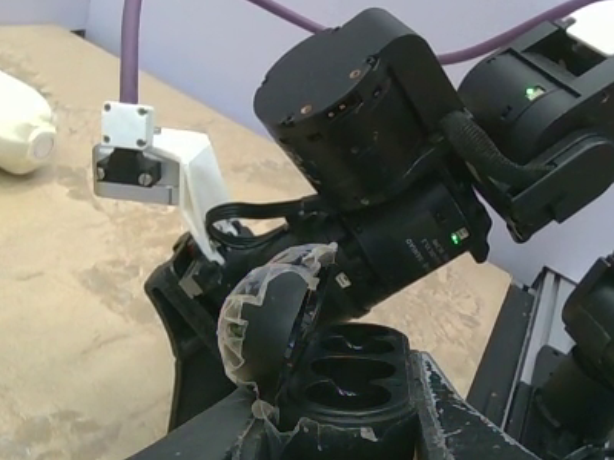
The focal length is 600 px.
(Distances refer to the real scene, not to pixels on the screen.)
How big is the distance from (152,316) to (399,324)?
215 mm

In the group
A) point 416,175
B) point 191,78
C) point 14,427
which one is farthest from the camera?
point 191,78

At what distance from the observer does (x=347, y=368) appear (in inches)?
4.58

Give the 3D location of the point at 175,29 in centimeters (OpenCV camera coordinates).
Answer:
(-17.5, -27.1, 86.2)

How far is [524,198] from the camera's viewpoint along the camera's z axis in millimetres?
243

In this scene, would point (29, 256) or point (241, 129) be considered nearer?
point (29, 256)

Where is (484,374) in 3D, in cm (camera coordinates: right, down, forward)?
(15.8, 12.9, 51.2)

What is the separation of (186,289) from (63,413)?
13.8 cm

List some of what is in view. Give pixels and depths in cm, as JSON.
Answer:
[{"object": "open charging case", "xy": [344, 379], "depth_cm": 11.5}]

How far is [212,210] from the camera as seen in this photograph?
27.2 centimetres

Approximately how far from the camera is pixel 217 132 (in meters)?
0.754

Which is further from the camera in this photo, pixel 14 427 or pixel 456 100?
pixel 14 427

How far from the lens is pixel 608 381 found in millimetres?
414

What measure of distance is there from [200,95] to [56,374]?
57.1cm

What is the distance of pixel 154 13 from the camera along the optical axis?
87.0cm

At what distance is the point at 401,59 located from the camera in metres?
0.225

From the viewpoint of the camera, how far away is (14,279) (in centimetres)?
43.1

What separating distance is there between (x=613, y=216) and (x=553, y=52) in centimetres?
47.8
